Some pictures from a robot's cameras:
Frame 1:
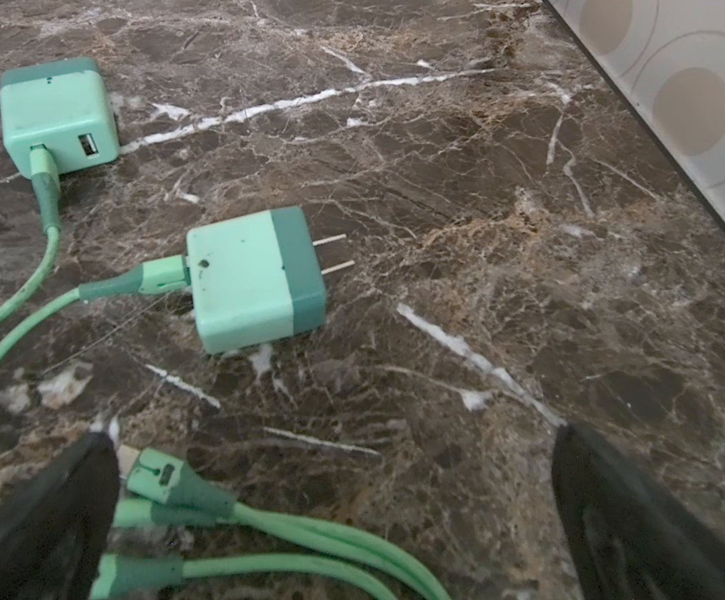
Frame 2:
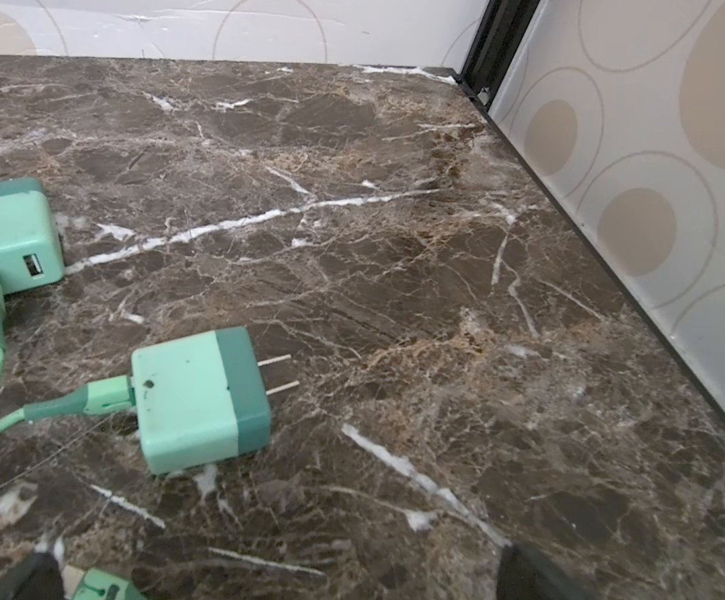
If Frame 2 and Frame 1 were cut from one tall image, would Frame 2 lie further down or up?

up

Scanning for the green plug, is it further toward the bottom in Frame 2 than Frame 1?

yes

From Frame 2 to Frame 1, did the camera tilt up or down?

down

